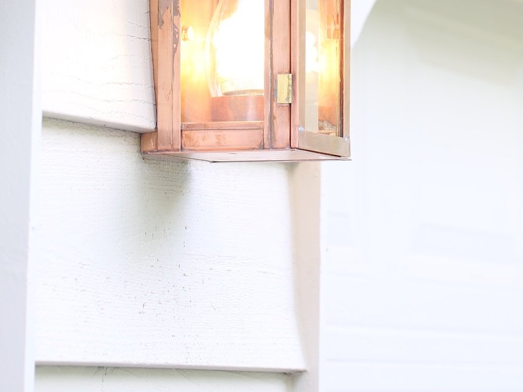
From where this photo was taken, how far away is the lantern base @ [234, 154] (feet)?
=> 6.7 ft.
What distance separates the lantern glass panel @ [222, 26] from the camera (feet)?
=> 6.7 ft.
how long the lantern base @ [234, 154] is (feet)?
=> 0.6 ft.
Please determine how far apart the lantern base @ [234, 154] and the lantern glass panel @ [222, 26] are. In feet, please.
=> 0.4 ft.
